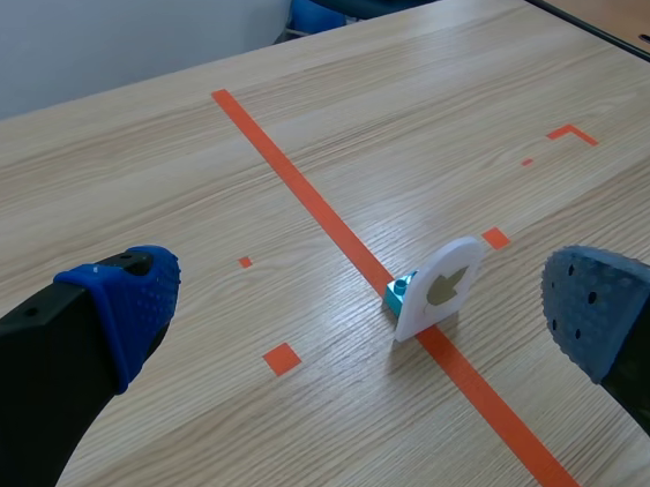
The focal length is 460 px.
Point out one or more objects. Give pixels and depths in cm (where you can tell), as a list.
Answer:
- card (441, 289): 30.4 cm
- small teal block (397, 296)

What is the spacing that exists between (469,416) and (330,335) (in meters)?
0.108

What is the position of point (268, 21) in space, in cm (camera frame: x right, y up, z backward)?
(-20.0, 78.5, -160.1)

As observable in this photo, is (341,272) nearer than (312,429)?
No

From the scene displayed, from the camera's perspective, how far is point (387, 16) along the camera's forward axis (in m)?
0.645

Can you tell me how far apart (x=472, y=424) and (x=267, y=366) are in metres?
0.142

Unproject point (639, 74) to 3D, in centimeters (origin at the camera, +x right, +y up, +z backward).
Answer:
(41.0, 22.1, -58.8)

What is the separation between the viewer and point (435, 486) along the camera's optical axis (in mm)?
270

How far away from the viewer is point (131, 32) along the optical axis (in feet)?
3.764

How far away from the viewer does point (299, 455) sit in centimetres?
27.7

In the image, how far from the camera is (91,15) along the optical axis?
1.044 metres

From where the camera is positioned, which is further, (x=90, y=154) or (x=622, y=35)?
(x=622, y=35)

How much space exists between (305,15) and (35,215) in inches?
61.22

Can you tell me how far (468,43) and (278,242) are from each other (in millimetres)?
427

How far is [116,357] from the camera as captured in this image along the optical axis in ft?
0.298

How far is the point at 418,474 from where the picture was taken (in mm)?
274

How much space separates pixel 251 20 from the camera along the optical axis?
1519 millimetres

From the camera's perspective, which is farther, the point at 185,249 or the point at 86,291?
the point at 185,249
